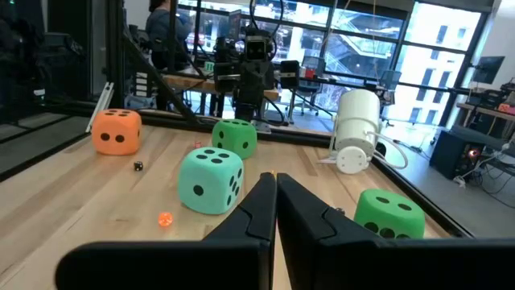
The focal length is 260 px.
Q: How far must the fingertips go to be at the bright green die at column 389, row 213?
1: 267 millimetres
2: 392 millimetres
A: 1
